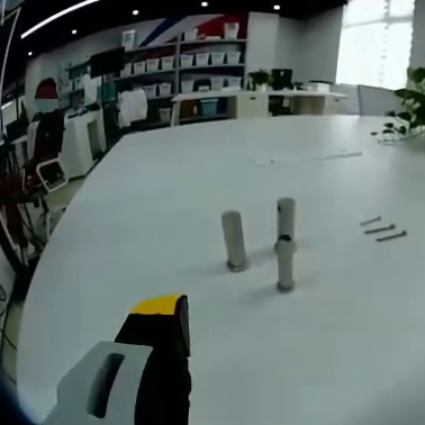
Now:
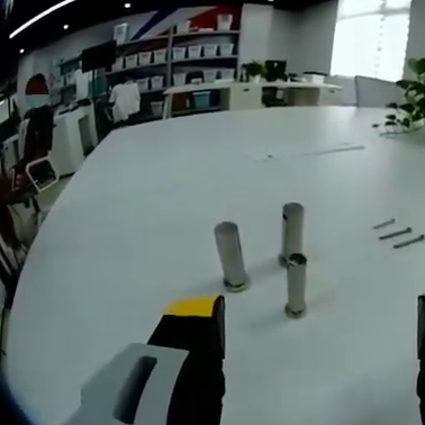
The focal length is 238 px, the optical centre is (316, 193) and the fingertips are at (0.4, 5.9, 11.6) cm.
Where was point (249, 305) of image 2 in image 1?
[246, 282]
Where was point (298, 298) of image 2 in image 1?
[287, 277]
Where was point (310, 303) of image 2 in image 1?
[298, 281]
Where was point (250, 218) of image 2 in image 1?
[251, 213]
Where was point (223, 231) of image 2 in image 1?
[228, 219]
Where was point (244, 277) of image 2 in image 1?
[244, 259]
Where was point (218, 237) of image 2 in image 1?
[224, 224]
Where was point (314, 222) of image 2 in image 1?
[307, 217]
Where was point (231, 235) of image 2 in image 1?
[234, 223]
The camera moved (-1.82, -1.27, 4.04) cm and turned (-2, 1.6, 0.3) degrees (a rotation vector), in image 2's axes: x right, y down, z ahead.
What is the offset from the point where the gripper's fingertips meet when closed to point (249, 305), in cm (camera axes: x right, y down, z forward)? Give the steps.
Same point in image 1: (246, 282)
Lens distortion: too large to triangulate
Depth ≈ 18.2 cm
Right of the camera ≈ -5.8 cm
Down from the camera ≈ 9.6 cm
From the fingertips = (right, down, depth) − fingertips = (-5.8, 9.6, 18.2) − (0.4, 5.9, 11.6) = (-6.2, 3.7, 6.6) cm
Would the fingertips close on that exact spot? no
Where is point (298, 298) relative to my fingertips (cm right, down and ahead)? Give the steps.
Same point in image 1: (287, 277)
Lens distortion: too large to triangulate
Depth ≈ 16.9 cm
Right of the camera ≈ -1.4 cm
Down from the camera ≈ 8.0 cm
From the fingertips = (right, down, depth) − fingertips = (-1.4, 8.0, 16.9) − (0.4, 5.9, 11.6) = (-1.8, 2.1, 5.3) cm
Would the fingertips close on that exact spot? no
